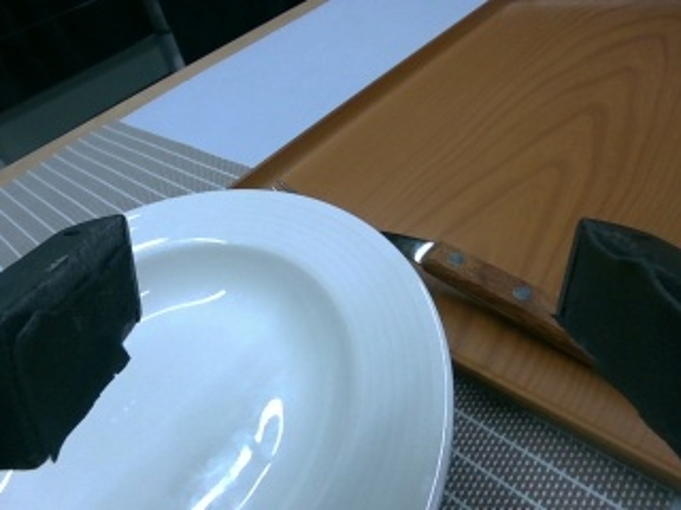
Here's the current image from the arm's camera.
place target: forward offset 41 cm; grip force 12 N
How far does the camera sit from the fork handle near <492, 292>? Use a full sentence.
The fork handle near <492, 292> is at a depth of 16.8 cm.

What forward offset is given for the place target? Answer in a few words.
41 cm

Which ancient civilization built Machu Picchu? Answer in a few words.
The Inca

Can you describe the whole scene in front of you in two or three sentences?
A shiny white plate sits between my dark gripper fingers, in front of a brown tray with a wood-grain pattern. A utensil with a riveted wooden handle lies on the tray, partly hidden by the plate. Below them is a grey woven mat with pale stripes, and the background at the upper left is dark.

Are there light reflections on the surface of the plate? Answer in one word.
Yes

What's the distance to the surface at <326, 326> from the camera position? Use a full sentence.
Looking through the camera, the surface at <326, 326> is about 17.1 cm away.

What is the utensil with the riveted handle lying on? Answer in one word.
Tray

